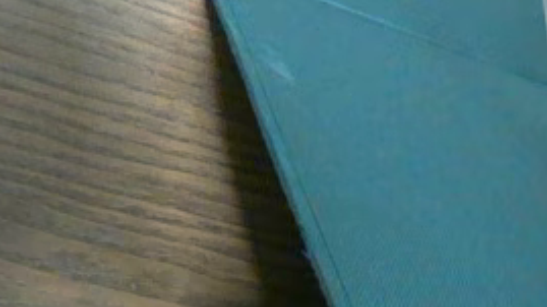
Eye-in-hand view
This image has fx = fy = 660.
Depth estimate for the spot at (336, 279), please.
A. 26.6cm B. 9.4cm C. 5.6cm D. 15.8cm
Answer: D
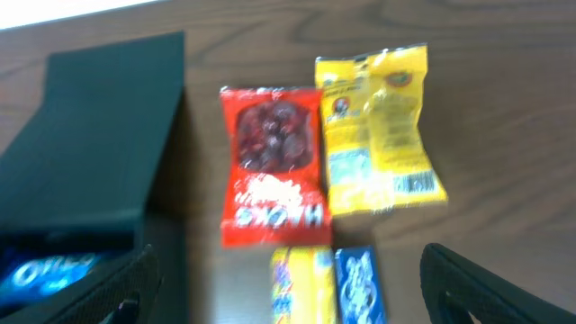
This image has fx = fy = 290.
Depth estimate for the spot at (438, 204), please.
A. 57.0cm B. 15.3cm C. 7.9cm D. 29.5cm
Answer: D
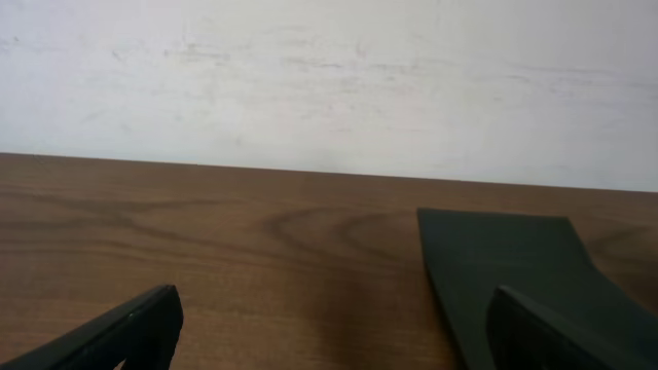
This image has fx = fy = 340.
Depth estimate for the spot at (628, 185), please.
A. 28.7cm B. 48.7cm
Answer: B
